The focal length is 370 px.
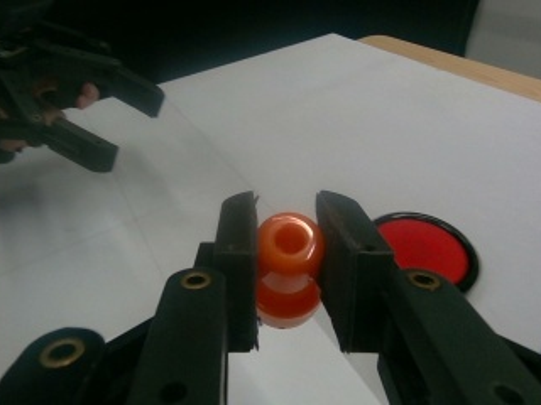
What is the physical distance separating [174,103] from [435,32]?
1.27 meters

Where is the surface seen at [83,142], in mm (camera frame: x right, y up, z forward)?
(-111, 36, 212)

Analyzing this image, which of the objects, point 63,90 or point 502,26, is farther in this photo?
point 502,26

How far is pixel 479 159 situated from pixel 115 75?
0.970 ft

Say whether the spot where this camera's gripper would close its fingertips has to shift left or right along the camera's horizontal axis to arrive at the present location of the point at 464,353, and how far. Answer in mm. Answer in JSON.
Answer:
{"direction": "right", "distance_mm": 23}

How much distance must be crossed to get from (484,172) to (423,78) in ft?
0.60

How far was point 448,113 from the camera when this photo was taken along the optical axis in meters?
0.36

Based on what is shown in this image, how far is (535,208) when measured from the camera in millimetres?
259

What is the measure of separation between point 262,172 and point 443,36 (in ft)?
4.62

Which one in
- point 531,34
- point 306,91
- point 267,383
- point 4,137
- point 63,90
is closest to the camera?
point 267,383

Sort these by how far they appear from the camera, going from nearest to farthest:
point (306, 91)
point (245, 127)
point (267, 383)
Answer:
point (267, 383) → point (245, 127) → point (306, 91)

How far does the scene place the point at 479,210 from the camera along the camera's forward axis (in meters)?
0.26

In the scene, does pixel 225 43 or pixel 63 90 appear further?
pixel 225 43

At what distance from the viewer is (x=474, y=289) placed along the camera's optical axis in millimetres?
214

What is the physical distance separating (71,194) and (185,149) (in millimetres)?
108

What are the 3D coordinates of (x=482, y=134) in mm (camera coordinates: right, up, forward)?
(189, 61, 335)

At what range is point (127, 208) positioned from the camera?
289mm

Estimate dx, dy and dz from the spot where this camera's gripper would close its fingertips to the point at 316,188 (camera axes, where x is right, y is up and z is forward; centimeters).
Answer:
(3.3, 1.8, 18.0)

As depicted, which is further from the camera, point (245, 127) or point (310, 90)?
point (310, 90)

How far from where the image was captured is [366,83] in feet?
1.42

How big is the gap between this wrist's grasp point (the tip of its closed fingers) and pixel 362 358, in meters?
0.11

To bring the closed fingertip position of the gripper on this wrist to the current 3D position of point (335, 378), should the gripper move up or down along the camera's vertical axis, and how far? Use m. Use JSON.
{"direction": "down", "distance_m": 0.079}

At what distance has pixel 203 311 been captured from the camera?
0.197 ft

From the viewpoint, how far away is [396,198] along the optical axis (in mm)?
277

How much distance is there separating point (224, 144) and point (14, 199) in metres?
0.19

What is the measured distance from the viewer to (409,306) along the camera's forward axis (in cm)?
6.3

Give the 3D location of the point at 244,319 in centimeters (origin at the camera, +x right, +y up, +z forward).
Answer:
(-0.5, -2.4, 7.5)
